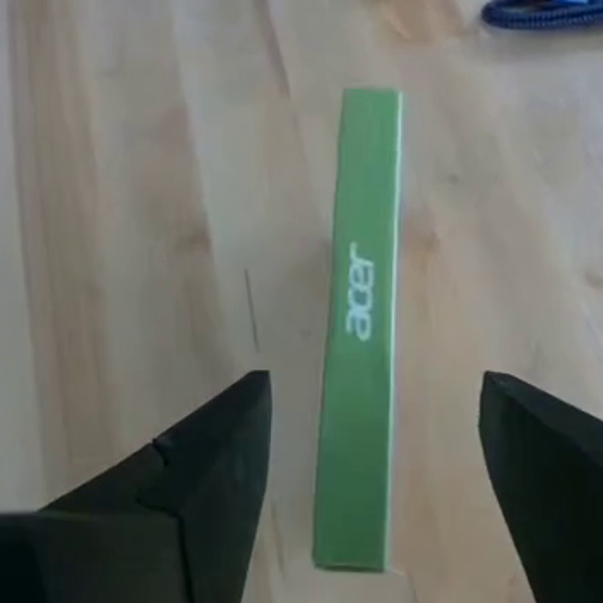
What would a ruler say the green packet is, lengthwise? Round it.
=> 11 cm.
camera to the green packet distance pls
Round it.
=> 12 cm.
